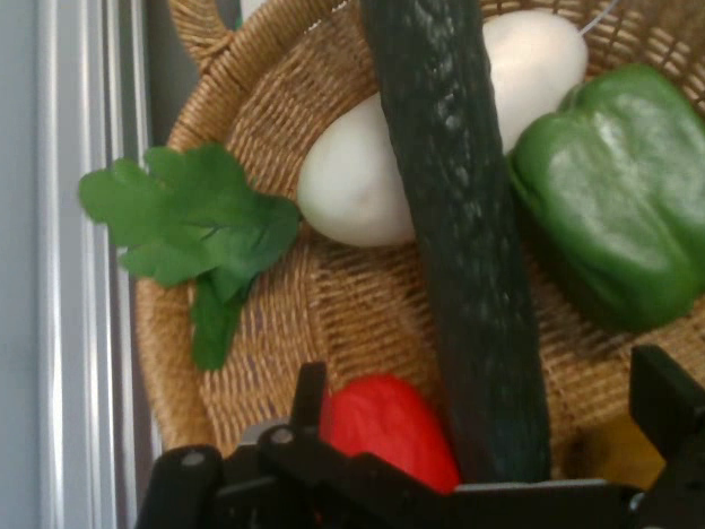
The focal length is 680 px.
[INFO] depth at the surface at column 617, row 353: 11.2 inches
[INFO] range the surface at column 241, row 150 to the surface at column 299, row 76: 1.6 inches
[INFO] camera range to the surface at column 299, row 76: 11.8 inches
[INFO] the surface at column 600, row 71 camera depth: 11.1 inches
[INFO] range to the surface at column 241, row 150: 11.8 inches
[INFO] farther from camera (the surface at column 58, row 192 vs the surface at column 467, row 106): The surface at column 58, row 192
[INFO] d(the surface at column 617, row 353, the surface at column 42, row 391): 14.3 inches
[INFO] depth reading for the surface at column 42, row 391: 18.0 inches
